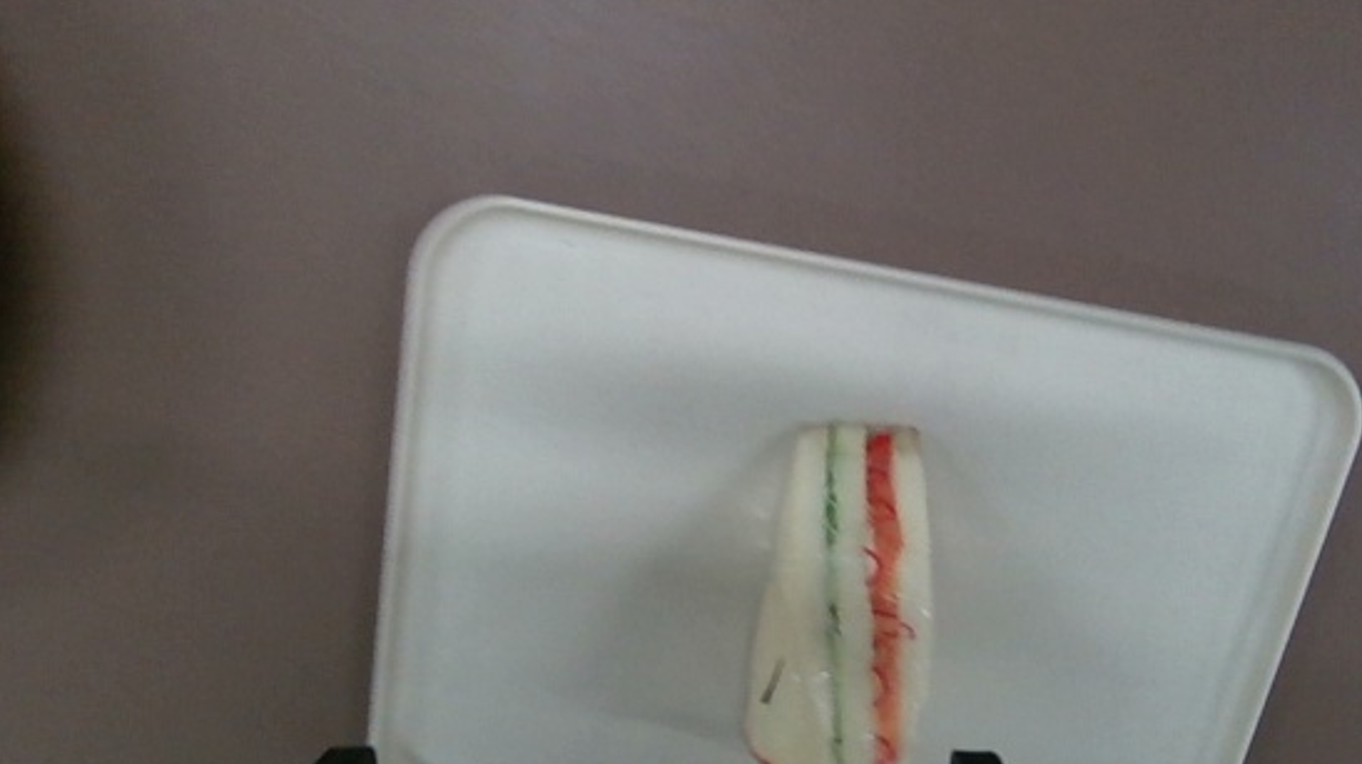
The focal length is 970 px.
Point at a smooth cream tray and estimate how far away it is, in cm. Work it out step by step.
Position in the image: (563, 491)
Endpoints: (390, 494), (1278, 657)
Apparent size = √((1278 - 390)² + (657 - 494)²) = 903 px
Physical size ≈ 38.5 cm
Distance from the camera = focal length × physical size / apparent size = 970 × 38.5 / 903 = 41.4 cm
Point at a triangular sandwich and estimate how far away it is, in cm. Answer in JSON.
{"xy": [850, 608], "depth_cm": 34.8}
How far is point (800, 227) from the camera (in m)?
0.37
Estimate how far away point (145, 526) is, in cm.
38.7
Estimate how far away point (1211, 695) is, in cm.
42.6
